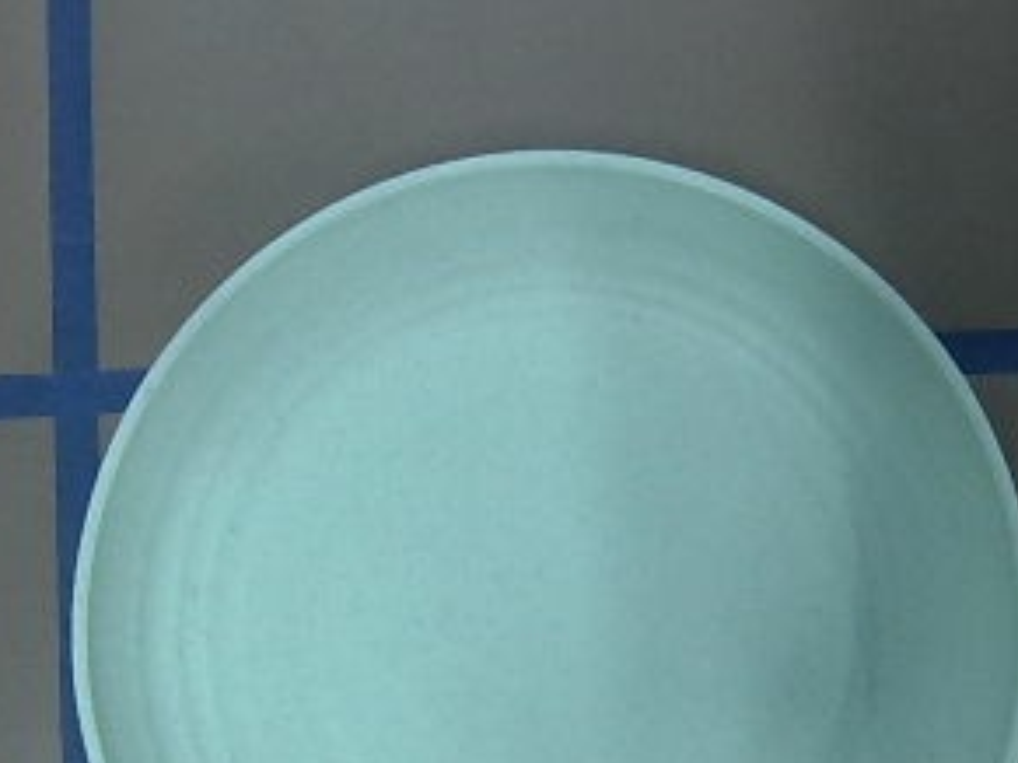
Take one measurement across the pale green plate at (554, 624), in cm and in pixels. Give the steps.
Actual size ~ 19.9 cm
Opposite edges: (85, 751), (1015, 503)
Size in pixels = sqrt((1015 - 85)**2 + (751 - 503)**2) = 962 px
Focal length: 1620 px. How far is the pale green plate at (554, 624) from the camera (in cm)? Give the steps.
Depth = focal length * actual size / size in pixels = 1620 * 19.9 / 962 = 33.5 cm
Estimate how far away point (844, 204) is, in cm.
36.8
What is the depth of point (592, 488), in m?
0.36
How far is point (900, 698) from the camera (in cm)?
35.3
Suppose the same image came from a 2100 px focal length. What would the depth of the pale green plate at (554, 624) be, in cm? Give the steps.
Depth = focal length * actual size / size in pixels = 2100 * 19.9 / 962 = 43.4 cm
